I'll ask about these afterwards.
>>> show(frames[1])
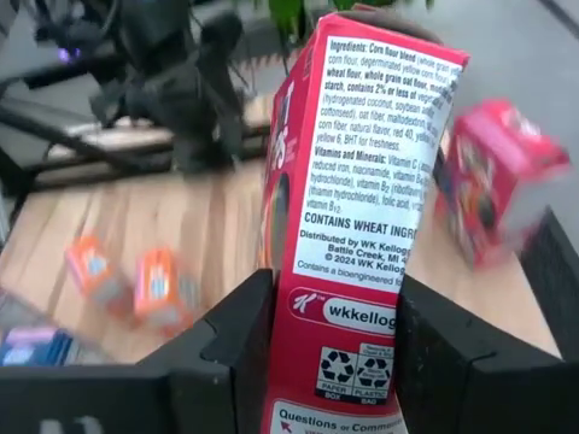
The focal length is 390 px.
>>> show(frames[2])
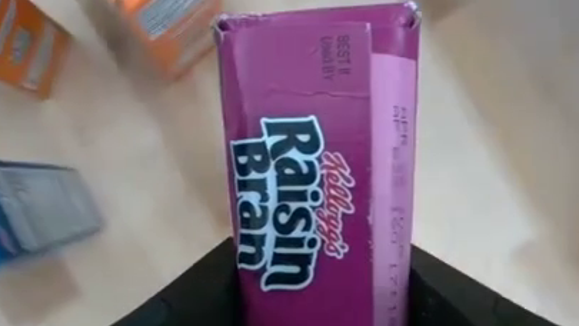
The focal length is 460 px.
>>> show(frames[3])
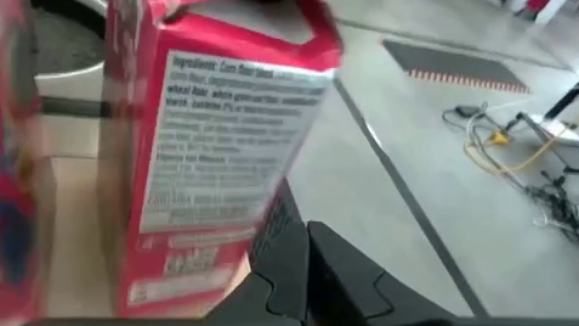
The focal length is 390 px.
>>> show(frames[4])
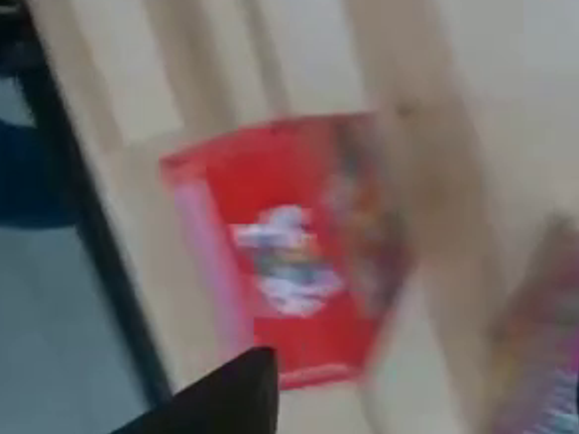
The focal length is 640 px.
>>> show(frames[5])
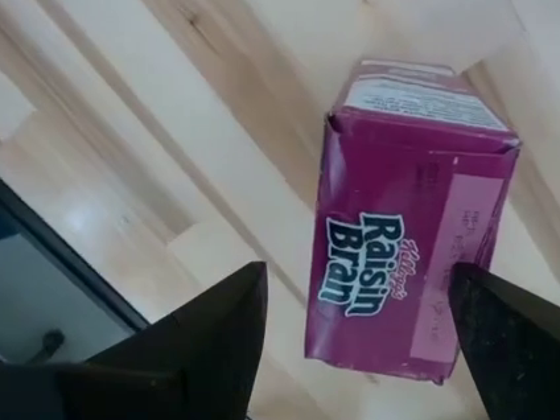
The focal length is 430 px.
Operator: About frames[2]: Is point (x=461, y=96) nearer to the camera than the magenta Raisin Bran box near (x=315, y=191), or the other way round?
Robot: the magenta Raisin Bran box near (x=315, y=191)
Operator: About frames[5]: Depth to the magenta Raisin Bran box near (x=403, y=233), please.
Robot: 0.100m
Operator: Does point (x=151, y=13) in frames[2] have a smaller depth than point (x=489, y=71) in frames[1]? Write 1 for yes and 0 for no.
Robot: 1
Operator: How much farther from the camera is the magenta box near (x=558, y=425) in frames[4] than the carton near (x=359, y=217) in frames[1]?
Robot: 0.078m
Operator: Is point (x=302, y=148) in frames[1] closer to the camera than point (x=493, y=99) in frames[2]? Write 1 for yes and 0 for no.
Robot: 1
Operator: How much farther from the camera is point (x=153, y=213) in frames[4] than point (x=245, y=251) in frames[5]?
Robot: 0.062m
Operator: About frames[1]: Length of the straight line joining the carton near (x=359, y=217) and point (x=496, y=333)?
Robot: 0.034m
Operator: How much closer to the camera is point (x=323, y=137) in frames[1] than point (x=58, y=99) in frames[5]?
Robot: 0.157m
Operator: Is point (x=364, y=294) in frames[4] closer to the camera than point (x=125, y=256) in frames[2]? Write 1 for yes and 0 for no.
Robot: 1
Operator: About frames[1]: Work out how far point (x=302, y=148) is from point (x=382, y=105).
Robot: 0.020m
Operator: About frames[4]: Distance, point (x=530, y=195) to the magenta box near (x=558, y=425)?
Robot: 0.126m
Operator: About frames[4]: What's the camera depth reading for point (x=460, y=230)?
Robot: 0.280m
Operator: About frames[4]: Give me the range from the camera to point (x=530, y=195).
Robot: 0.267m
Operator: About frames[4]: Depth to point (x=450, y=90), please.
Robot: 0.271m
